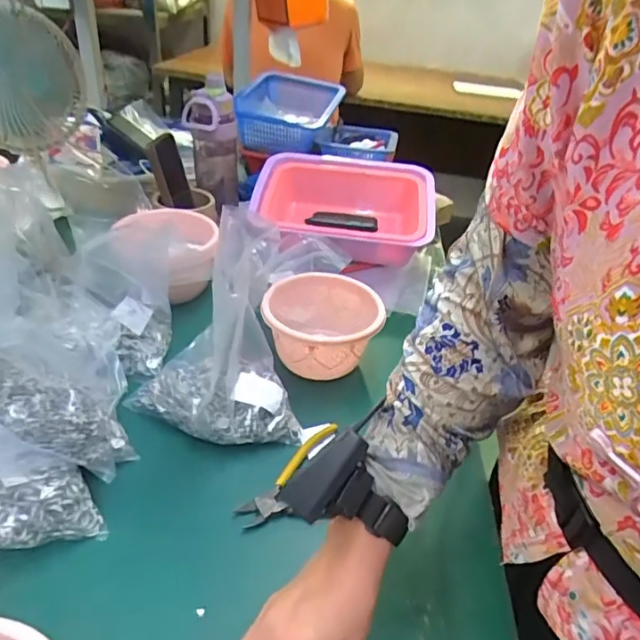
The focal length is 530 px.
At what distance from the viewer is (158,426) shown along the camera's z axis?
598 millimetres

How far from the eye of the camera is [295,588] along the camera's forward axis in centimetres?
37.8

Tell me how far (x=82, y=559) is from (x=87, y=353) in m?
0.227

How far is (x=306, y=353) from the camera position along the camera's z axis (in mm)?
627

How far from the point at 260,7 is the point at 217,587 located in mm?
1177

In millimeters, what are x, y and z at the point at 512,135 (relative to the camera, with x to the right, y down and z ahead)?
(113, -108, 310)

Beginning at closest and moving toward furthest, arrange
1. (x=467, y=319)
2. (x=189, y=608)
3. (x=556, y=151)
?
(x=556, y=151)
(x=467, y=319)
(x=189, y=608)

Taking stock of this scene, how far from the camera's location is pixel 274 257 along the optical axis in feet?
2.306

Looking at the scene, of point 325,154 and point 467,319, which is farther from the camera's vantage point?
point 325,154

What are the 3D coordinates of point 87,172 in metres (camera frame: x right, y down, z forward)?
(-0.445, -0.283, 1.015)

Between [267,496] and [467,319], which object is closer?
[467,319]

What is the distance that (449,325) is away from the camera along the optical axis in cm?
38.3

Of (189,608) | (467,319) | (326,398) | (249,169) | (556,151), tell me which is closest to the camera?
(556,151)

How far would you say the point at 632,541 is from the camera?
0.281m

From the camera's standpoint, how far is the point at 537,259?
0.333 metres

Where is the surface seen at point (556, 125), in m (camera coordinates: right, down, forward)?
(0.119, -0.098, 0.267)

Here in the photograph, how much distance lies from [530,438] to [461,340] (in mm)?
110

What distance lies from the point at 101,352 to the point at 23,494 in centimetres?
18.9

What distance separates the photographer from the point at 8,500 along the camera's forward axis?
0.449 metres

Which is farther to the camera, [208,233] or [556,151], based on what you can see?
[208,233]

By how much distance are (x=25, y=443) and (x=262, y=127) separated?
2.756 ft

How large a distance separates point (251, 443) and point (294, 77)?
1.028 metres

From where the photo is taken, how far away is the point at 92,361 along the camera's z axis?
1.977 feet
